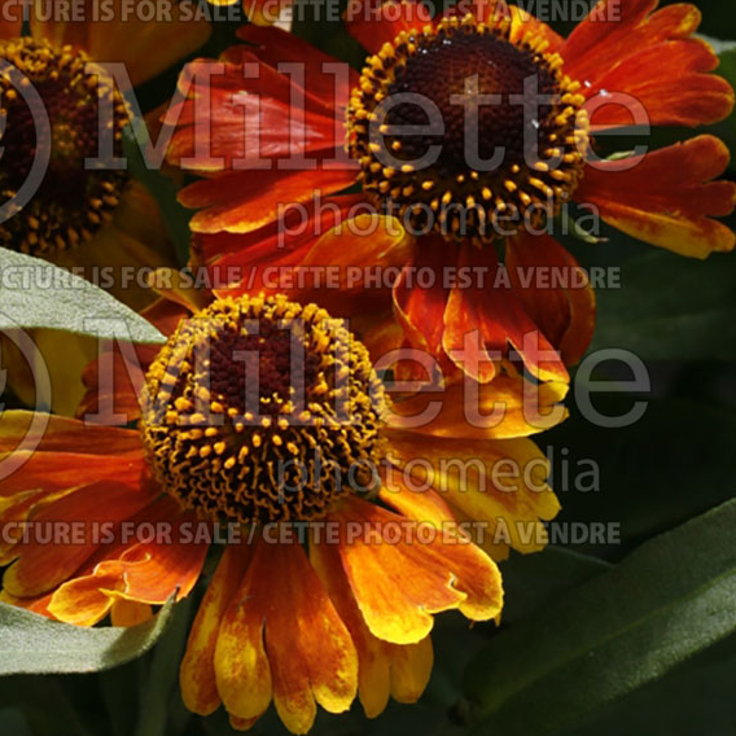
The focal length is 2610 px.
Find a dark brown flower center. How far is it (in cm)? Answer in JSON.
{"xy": [262, 411], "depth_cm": 24.1}
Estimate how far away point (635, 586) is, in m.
0.254
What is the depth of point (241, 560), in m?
0.241
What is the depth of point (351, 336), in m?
0.248
